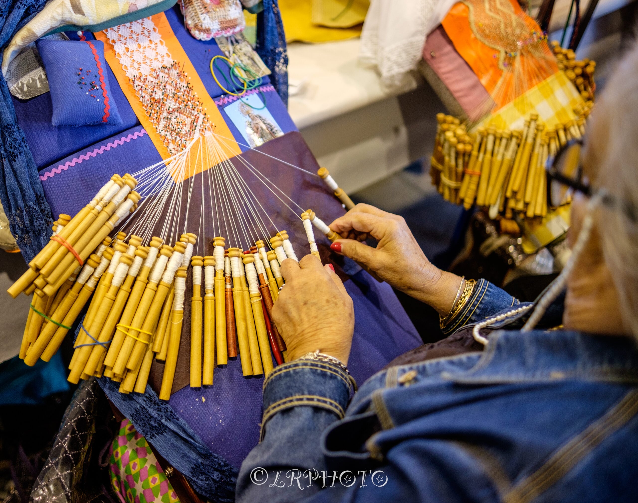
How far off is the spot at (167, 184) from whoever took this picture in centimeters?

I'd say 56.3 centimeters.

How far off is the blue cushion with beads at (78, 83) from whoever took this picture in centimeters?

I'd say 53.1 centimeters.

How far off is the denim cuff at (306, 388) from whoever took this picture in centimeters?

I'd say 43.5 centimeters.

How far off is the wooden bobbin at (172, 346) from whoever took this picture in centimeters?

I'd say 48.9 centimeters.

